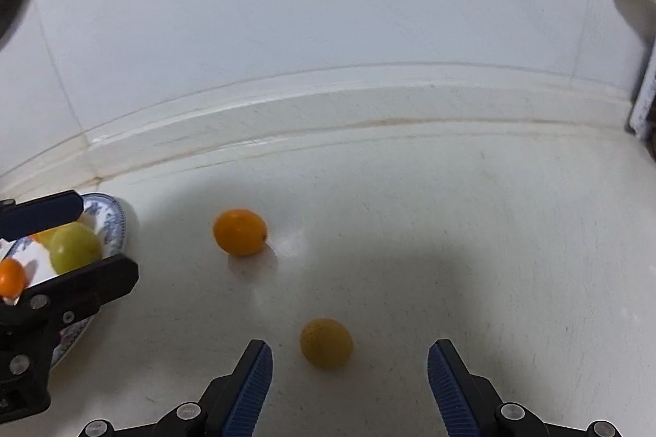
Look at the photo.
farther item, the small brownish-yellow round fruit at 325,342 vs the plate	the plate
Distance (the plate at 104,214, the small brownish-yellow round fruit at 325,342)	24cm
